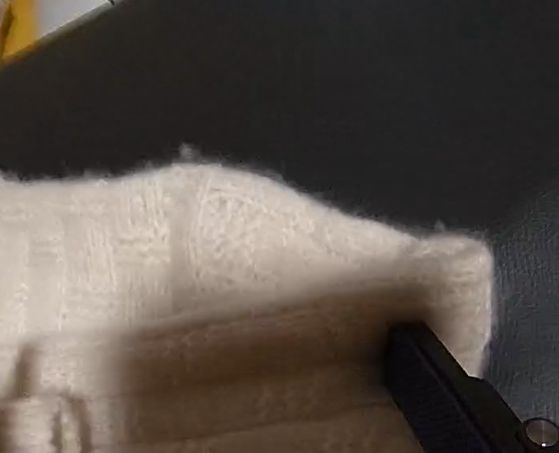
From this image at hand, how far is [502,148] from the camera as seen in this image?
0.165 m

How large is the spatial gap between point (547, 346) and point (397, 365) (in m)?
0.053

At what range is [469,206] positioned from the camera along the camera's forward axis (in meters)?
0.157

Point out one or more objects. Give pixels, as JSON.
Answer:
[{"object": "sweater", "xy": [186, 376]}]

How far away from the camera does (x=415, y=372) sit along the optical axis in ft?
0.334

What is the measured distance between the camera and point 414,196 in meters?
0.163

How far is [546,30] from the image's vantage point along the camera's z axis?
183 mm

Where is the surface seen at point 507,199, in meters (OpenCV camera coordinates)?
(0.078, -0.008, 0.154)

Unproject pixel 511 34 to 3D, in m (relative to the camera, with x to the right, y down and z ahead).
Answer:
(0.105, -0.079, 0.187)

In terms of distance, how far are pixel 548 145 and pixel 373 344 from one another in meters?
0.097

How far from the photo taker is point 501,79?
179 mm

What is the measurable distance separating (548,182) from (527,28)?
0.080 m

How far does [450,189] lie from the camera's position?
162mm

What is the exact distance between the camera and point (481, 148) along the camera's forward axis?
0.549 ft
